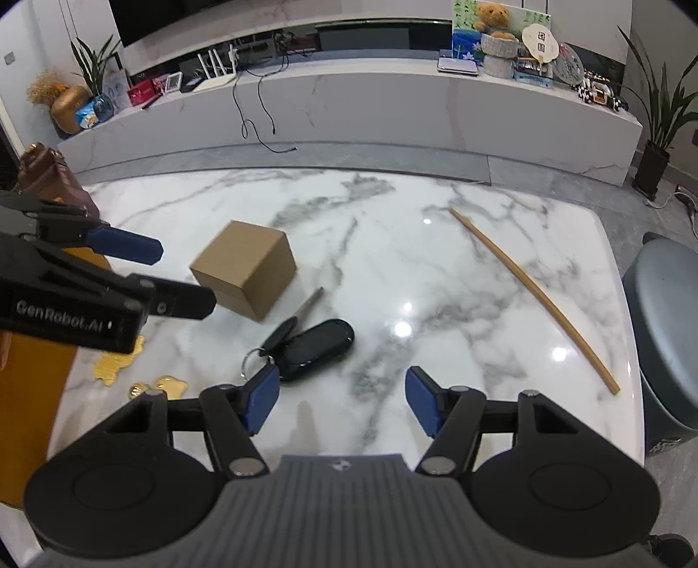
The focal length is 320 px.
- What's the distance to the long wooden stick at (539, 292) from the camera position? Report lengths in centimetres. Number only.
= 22.8
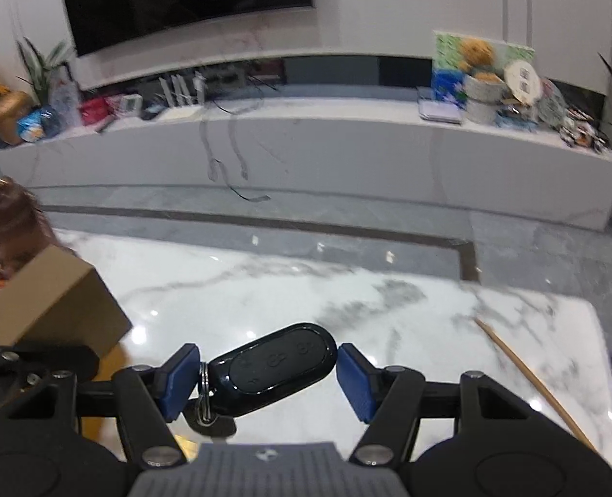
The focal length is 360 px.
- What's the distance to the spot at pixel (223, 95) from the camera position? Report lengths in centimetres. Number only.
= 144.2
